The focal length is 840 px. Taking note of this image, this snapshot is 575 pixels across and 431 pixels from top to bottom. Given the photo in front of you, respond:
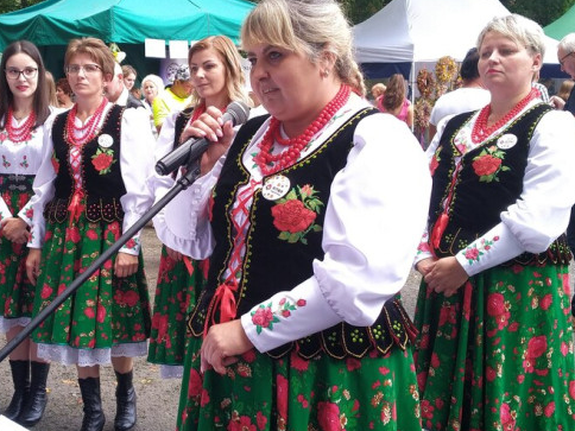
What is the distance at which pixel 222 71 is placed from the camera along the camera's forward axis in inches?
139

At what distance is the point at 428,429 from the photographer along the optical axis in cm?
305

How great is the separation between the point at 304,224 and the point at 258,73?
1.18 feet

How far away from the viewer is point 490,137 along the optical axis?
3.03m

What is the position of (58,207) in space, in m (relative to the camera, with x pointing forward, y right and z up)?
(3.77, -1.05, 0.04)

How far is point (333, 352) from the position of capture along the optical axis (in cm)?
189

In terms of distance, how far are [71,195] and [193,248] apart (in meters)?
1.69

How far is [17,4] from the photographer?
21250 mm

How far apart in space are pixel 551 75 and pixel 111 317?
710 inches

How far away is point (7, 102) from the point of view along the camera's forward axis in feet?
13.6

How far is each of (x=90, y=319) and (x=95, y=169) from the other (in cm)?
68

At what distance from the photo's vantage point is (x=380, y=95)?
10.2 m

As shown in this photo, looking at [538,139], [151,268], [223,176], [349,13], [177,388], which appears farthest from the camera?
[349,13]

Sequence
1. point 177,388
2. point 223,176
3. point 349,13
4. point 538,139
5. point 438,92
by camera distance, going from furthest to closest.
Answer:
point 349,13 > point 438,92 > point 177,388 > point 538,139 > point 223,176

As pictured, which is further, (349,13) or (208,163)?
(349,13)

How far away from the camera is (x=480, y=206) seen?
3011mm

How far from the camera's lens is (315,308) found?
1.74m

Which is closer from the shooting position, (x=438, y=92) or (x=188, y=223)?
(x=188, y=223)

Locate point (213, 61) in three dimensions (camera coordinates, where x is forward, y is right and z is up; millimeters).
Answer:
(3509, -314, 653)

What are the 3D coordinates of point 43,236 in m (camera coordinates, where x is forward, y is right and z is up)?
(3.86, -1.16, -0.10)

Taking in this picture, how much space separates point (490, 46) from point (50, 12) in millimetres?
8170

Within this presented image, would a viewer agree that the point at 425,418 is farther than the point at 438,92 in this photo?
No

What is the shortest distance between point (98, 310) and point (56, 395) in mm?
1172
